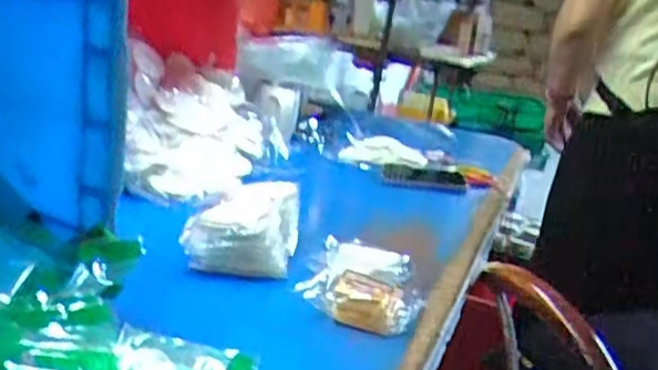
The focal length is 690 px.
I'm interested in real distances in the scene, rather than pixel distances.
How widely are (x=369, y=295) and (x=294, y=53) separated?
1.074 metres

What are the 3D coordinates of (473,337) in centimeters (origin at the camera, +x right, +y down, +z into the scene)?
(24.6, 25.9, 117.7)

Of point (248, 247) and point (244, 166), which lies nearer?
point (248, 247)

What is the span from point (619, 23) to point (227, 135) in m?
0.809

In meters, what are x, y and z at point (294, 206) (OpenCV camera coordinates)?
(-0.053, 0.033, 1.053)

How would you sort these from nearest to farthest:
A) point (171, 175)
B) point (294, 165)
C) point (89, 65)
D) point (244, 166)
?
point (89, 65) < point (171, 175) < point (244, 166) < point (294, 165)

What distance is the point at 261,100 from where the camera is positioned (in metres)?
1.636

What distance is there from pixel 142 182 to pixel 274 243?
1.187 ft

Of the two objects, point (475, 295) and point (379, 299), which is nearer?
point (379, 299)

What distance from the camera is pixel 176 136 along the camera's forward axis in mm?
1353

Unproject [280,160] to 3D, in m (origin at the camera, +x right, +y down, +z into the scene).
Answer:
(-0.112, -0.058, 1.606)

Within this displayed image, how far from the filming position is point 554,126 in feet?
4.788

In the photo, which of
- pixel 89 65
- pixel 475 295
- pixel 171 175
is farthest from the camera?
pixel 171 175

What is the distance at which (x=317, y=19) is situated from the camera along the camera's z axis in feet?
9.397

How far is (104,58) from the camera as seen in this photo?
72.3 cm

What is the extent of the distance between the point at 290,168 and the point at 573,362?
2.464 feet

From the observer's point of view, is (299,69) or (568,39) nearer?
(568,39)

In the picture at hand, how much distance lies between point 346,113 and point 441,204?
1.737 feet

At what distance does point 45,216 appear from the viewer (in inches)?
31.02

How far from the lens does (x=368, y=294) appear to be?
796mm

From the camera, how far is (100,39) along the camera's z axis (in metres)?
0.718

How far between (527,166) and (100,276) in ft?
4.862

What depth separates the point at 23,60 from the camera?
0.790 meters
